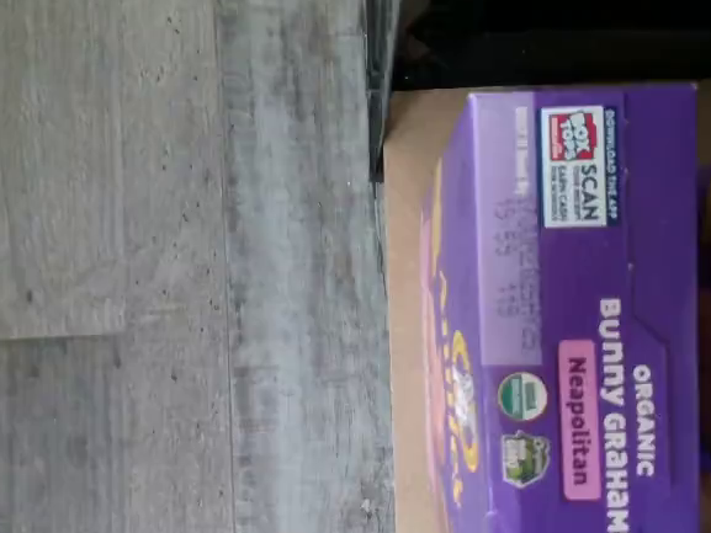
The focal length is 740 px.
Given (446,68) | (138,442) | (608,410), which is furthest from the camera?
(138,442)

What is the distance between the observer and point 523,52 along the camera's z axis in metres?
0.310

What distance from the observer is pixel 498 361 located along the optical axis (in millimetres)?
151

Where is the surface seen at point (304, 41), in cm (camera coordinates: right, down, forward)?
(-2.9, -13.1, 43.3)

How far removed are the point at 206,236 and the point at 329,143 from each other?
89 mm

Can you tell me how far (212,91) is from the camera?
0.431 meters

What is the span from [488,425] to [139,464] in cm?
31.2

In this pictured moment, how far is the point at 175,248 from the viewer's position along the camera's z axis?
425 mm

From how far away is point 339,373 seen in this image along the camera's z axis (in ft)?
1.386

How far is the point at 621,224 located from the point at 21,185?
1.212 feet

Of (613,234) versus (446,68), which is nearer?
(613,234)

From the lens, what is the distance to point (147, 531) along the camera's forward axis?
41.5 centimetres

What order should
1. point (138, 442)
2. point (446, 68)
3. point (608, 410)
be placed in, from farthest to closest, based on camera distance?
point (138, 442), point (446, 68), point (608, 410)

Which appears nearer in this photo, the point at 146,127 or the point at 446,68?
the point at 446,68

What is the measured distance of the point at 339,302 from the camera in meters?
0.425

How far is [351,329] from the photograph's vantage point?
0.424 meters

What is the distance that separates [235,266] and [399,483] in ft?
0.507

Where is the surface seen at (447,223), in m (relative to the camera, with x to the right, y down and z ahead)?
(0.025, -0.012, 0.201)

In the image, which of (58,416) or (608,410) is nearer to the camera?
(608,410)

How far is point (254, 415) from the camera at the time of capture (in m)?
0.420

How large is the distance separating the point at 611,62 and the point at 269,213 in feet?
0.659

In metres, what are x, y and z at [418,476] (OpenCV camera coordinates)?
(0.030, 0.099, 0.349)

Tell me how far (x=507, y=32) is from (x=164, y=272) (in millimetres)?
231
